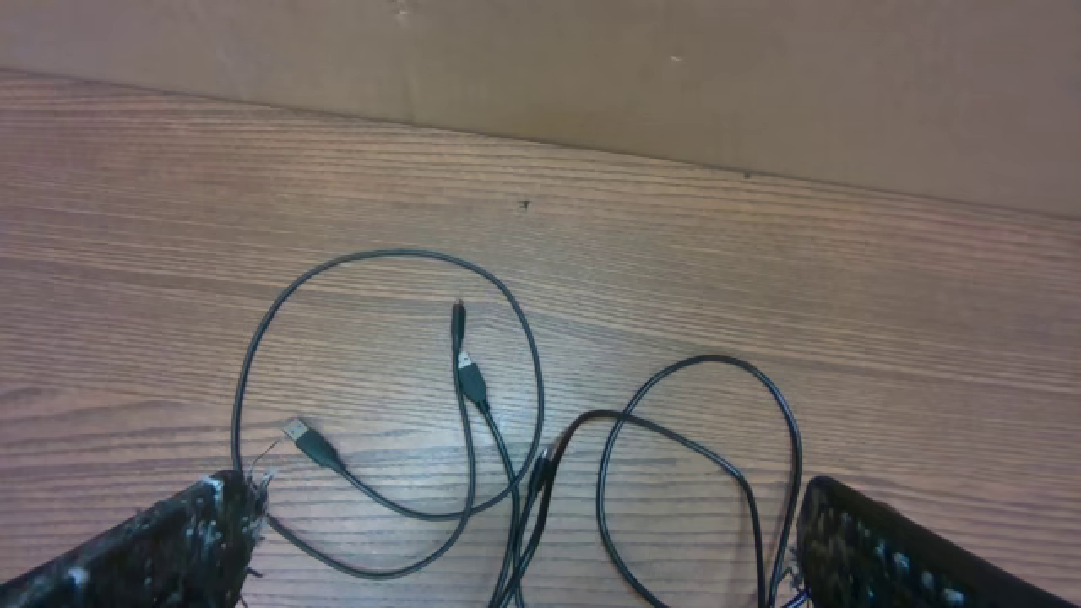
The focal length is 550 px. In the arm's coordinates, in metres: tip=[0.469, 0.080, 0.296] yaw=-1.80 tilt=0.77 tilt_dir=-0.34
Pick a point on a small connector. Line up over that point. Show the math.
Small connector: at (313, 445)
Going straight down, the gripper lands at: (491, 496)
Offset right in the image ~ -0.124 m
Offset up in the image ~ 0.033 m
Image right, in the arm's axes = (cos(yaw), sin(yaw)) = (cos(-1.80), sin(-1.80)) = (-0.227, -0.974)
Image up, in the arm's axes = (-sin(yaw), cos(yaw)) = (0.974, -0.227)
Move = offset right * image right + offset up * image up = -0.124 * (-0.227, -0.974) + 0.033 * (0.974, -0.227) = (0.060, 0.113) m
New position = tip + move = (0.469, 0.080) + (0.060, 0.113) = (0.529, 0.193) m
Distance to move = sqrt(0.060**2 + 0.113**2) = 0.128 m
Lined up before moving (within 0.02 m)? 0.128 >= 0.02, so no
